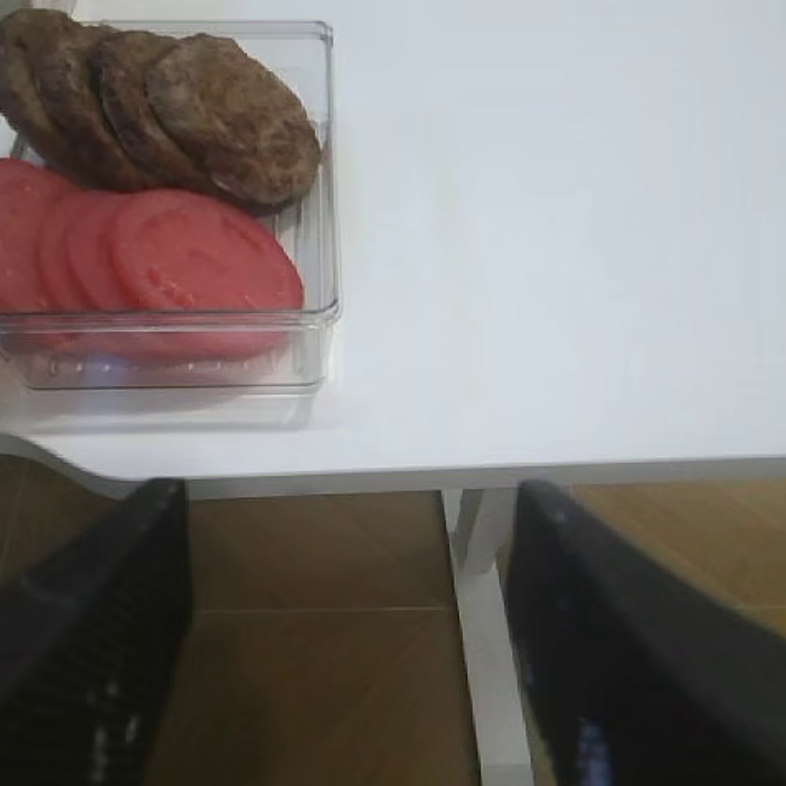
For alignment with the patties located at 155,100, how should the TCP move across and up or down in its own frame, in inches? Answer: The gripper should go 3.1 inches to the left and 1.9 inches up.
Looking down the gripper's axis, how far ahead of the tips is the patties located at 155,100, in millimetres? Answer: Close to 243 millimetres.
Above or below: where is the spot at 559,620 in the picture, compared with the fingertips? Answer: The spot at 559,620 appears below the fingertips in the picture.
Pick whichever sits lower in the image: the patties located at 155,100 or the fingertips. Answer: The fingertips are lower in the image.
